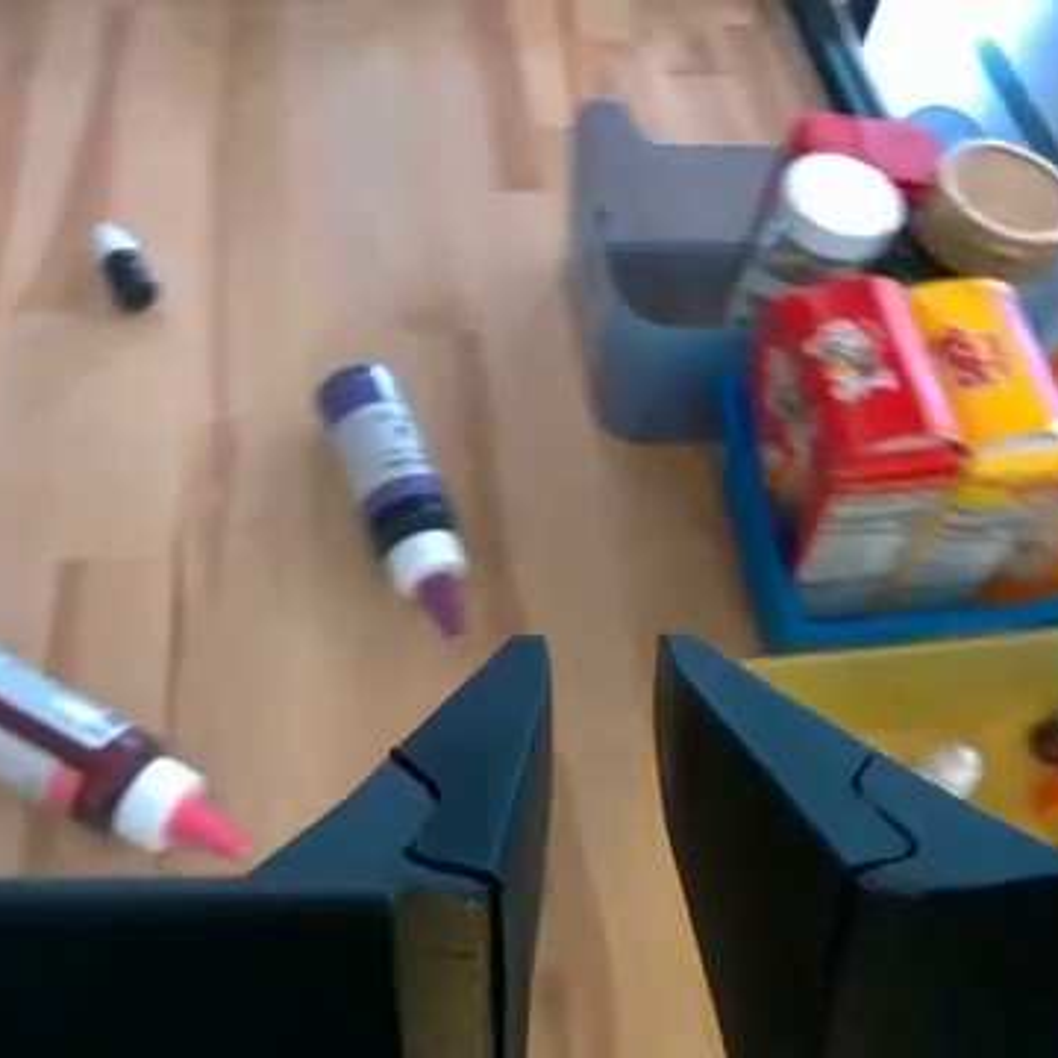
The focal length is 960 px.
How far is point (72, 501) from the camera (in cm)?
37.9
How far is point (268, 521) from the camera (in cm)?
38.4
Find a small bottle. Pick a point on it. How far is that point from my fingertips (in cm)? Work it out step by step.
Where the fingertips would meet: at (619, 688), depth ≈ 10.9 cm
Small bottle: at (86, 765), depth ≈ 29.6 cm
Forward = object depth - fingertip depth = 29.6 - 10.9 = 18.7 cm
Right of the fingertips ≈ -14.8 cm
Down from the fingertips ≈ 5.6 cm
Distance = sqrt(forward^2 + right^2 + down^2) = sqrt(18.7^2 + (-14.8)^2 + 5.6^2) = 24.5 cm
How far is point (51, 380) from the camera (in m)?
0.406
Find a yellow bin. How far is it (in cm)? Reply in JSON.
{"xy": [924, 695], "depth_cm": 34.7}
